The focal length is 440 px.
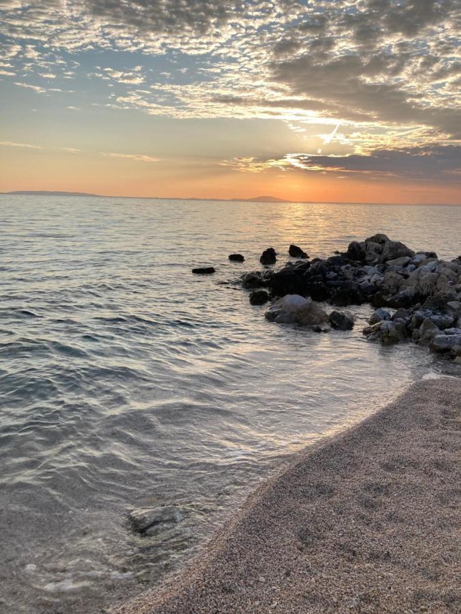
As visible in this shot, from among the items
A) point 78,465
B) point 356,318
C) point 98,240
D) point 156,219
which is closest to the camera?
point 78,465

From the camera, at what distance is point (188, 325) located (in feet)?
49.1

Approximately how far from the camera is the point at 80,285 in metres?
20.5

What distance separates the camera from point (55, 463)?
6453 millimetres

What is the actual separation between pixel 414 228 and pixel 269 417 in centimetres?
7260

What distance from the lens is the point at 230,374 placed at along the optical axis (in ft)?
34.1

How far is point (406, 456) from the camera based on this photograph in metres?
6.27

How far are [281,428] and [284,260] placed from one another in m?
25.6

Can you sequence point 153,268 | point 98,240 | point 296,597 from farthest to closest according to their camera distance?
1. point 98,240
2. point 153,268
3. point 296,597

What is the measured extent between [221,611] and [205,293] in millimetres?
17569

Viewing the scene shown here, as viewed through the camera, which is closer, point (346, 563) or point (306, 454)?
point (346, 563)

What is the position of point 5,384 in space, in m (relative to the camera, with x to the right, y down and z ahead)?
(-4.66, 1.60, 9.19)

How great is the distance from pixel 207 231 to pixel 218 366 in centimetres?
4664

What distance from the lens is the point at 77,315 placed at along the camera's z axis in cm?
1528

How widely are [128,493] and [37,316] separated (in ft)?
34.2

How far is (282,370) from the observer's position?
10781 mm

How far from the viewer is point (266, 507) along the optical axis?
5.21 m

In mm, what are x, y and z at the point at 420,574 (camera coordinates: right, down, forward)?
(1701, 2402, 3984)

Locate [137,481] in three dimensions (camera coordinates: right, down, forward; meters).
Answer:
(-1.27, 2.39, 6.07)

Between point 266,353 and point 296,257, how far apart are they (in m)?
22.3

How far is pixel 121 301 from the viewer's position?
17891 mm

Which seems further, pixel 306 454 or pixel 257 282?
pixel 257 282

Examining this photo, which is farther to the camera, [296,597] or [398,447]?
[398,447]
